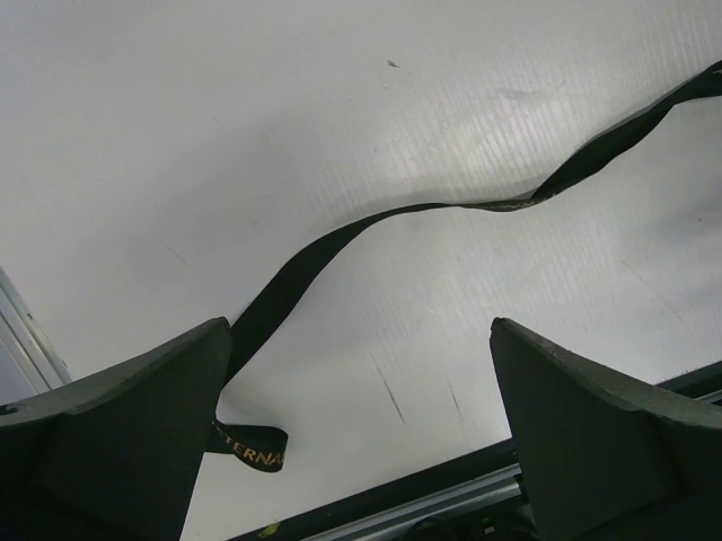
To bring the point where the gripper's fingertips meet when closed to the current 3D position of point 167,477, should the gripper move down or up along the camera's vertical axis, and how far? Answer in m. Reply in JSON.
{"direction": "down", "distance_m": 0.029}

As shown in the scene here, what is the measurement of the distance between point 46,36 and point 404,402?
1.055 ft

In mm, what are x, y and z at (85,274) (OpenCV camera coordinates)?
(-187, -2, 294)

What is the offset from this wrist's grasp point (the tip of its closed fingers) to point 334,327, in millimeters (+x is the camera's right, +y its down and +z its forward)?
(-19, 17, 151)

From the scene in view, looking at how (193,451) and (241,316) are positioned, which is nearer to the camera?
(193,451)

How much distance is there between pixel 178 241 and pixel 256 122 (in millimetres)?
92

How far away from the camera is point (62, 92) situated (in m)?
0.266

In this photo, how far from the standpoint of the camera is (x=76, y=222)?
285mm

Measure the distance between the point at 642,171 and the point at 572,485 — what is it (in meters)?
0.249

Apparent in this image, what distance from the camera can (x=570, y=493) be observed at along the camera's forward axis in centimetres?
9.2

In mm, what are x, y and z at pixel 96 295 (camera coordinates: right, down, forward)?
(-182, 12, 297)

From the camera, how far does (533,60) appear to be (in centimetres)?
25.9

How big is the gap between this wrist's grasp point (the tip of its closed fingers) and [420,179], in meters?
0.153

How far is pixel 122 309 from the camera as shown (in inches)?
11.79

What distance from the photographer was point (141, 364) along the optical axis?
0.100 m

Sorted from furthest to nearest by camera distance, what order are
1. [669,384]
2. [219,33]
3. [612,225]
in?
[669,384] > [612,225] > [219,33]

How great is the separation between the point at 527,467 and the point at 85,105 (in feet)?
1.002

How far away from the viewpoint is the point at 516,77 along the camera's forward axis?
261 mm

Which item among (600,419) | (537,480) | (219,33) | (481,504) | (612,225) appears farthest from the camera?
(481,504)

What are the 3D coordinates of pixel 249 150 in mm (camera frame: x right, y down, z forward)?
(-71, -79, 274)

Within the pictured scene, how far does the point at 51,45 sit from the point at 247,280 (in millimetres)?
180

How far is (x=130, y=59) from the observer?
0.858ft

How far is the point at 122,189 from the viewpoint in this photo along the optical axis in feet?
0.919

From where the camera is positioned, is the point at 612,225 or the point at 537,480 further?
the point at 612,225

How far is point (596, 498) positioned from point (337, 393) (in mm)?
243

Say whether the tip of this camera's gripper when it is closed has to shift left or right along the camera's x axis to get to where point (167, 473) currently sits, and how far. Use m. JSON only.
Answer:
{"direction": "left", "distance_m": 0.044}

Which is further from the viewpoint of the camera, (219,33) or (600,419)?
(219,33)
